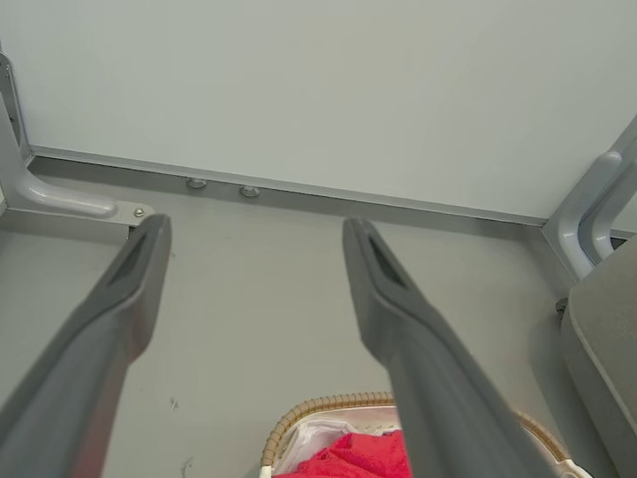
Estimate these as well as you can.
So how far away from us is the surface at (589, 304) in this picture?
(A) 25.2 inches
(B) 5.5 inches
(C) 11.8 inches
A
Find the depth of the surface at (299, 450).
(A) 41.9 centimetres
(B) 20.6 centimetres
A
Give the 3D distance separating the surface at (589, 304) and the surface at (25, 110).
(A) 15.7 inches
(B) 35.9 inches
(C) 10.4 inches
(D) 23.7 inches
B
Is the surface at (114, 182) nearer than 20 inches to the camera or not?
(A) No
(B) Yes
A
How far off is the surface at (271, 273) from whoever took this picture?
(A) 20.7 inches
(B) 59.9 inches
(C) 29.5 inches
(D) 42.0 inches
C
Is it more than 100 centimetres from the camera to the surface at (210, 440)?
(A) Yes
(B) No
B
